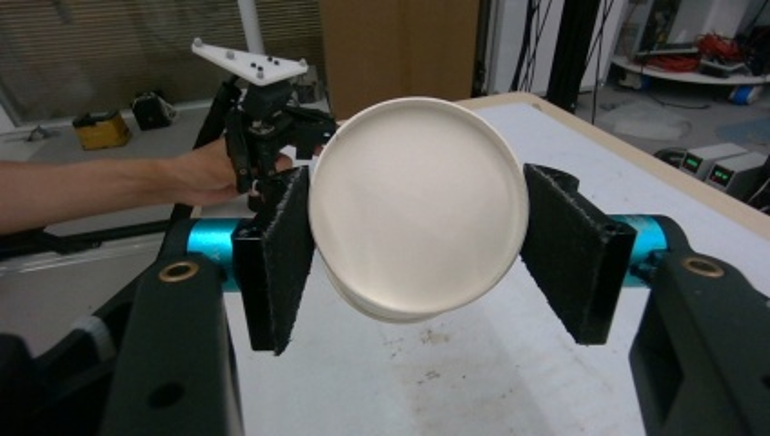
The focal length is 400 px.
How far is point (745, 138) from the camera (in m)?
1.892
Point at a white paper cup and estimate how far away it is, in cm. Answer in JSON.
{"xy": [420, 204], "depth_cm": 10.4}
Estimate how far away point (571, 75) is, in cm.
133.2
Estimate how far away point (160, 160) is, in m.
0.387
